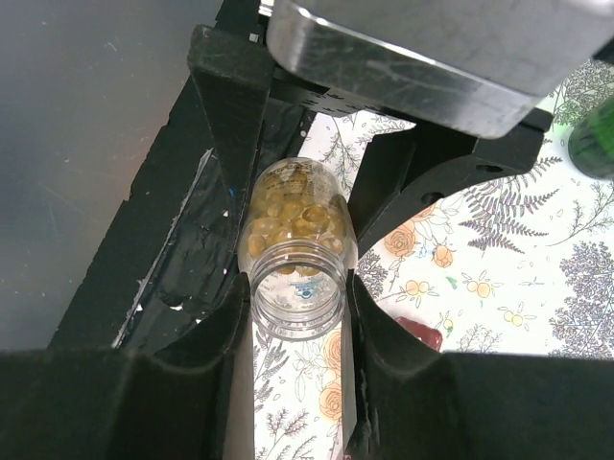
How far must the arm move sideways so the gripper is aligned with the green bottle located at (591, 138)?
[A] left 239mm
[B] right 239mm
[B] right 239mm

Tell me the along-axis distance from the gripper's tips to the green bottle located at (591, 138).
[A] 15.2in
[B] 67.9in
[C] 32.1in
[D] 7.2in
[D] 7.2in

